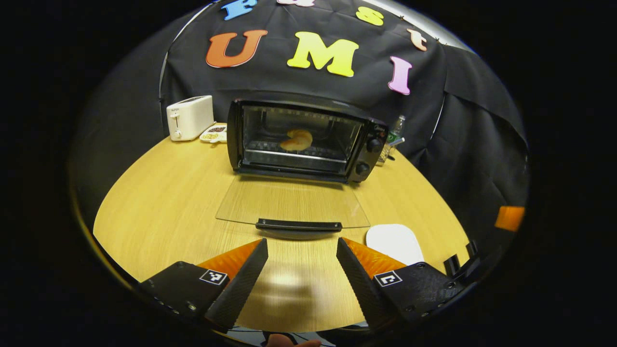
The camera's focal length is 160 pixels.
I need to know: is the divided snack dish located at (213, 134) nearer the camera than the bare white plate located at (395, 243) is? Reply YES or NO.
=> NO.
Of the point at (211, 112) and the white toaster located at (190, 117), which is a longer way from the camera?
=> The point at (211, 112).
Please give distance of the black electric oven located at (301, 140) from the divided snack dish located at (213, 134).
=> 13.6 inches.
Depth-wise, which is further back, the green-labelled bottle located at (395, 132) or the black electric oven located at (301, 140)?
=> The green-labelled bottle.
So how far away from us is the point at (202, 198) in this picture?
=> 10.2 inches.
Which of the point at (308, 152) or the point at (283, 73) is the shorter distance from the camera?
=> The point at (308, 152).
